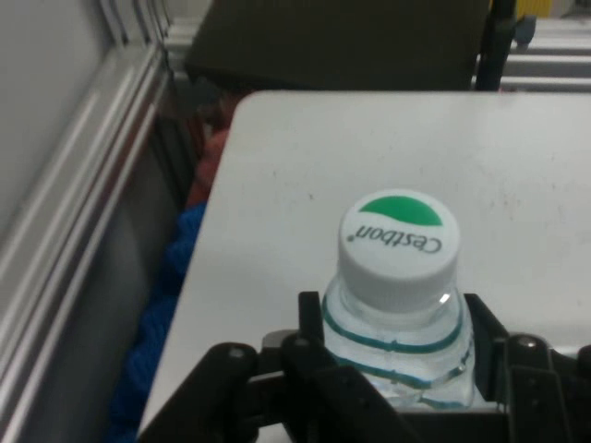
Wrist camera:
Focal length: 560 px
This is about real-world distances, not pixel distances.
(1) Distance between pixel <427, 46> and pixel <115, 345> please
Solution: 545 mm.
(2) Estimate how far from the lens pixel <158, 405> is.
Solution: 369 mm.
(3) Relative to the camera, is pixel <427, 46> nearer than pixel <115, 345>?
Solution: Yes.
